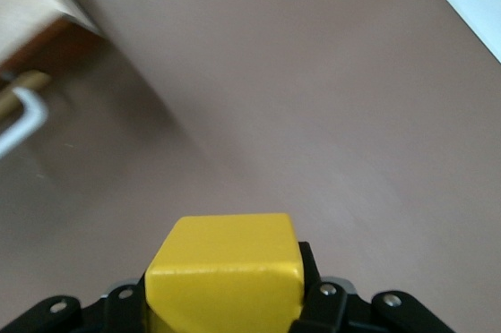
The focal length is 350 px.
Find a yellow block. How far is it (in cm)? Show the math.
Pixel: (225, 274)
Opposite edges: (145, 279), (303, 279)
Apparent span = 303 − 145 = 158 px
Physical span ≈ 4.9 cm
Depth = focal length × physical span ÷ apparent span = 350 × 4.9 ÷ 158 = 10.9 cm
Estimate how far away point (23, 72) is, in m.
0.31
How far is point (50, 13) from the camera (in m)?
0.28
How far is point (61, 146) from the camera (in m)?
0.45
